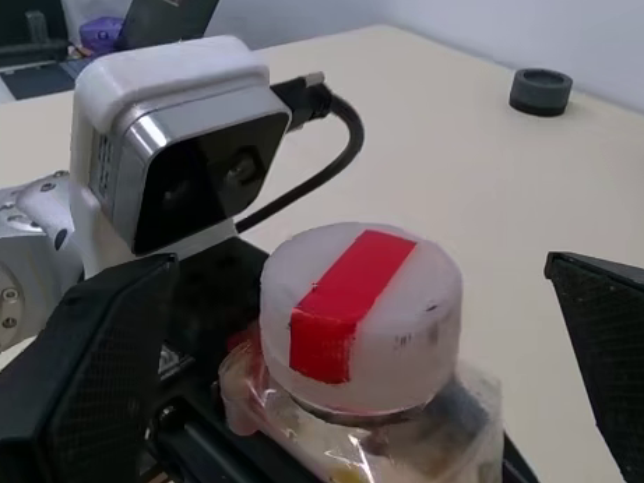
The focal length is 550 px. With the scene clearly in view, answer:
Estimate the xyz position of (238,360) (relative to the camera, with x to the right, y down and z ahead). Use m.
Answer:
(-0.020, 0.029, 0.134)

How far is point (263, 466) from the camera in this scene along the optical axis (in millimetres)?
124

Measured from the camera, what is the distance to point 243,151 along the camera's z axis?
5.58 inches

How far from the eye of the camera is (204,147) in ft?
0.424

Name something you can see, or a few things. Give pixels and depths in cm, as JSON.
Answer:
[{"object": "red-white cap", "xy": [359, 309], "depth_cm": 9.4}]

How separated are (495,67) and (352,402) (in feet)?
2.372

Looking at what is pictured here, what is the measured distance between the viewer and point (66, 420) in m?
0.060

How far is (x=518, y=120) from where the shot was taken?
602 millimetres

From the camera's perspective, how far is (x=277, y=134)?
0.147 m

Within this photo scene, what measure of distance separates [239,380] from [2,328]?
12.2 centimetres

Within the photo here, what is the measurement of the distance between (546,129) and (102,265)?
0.538m

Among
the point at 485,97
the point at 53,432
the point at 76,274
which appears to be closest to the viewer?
the point at 53,432

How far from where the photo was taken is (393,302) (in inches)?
3.78

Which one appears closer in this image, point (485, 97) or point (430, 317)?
point (430, 317)

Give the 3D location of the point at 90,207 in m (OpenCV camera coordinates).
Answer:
(-0.062, -0.009, 0.146)

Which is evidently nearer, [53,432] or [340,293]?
[53,432]

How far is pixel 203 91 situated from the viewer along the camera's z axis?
13.0 cm

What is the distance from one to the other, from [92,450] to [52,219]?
15.3cm
